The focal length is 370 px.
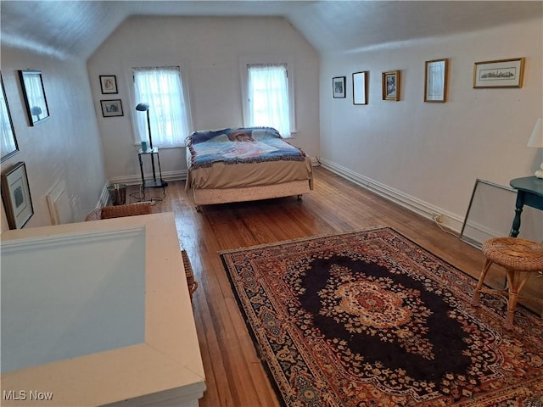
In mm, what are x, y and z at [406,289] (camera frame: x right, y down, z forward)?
(991, 630, 2684)

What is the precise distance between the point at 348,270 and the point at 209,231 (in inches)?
63.8

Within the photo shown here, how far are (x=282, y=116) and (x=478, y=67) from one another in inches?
140

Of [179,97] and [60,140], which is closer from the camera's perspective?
[60,140]

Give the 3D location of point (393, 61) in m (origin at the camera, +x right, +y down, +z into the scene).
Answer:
(1.44, -1.69, 4.35)

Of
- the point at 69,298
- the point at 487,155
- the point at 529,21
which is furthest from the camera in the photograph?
the point at 487,155

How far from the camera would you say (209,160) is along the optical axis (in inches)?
167

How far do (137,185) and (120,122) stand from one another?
1.00m

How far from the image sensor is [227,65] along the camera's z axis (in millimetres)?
5895

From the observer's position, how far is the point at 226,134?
5711mm

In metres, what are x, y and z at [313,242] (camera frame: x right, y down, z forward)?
(0.40, 0.38, 3.51)

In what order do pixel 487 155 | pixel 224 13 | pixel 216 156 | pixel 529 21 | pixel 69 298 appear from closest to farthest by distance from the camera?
pixel 69 298
pixel 529 21
pixel 487 155
pixel 216 156
pixel 224 13

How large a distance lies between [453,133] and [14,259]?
362 centimetres

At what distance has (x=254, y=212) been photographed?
14.7 feet

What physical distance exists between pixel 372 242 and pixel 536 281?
1.27m

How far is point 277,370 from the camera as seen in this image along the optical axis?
1.99 m

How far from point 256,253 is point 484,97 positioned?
243 cm

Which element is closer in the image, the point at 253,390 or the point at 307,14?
the point at 253,390

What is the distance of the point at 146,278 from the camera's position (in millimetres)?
1337

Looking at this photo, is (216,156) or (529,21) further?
(216,156)

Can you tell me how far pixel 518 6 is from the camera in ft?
8.68

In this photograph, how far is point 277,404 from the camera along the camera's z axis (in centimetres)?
178

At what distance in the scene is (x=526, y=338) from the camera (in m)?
2.14
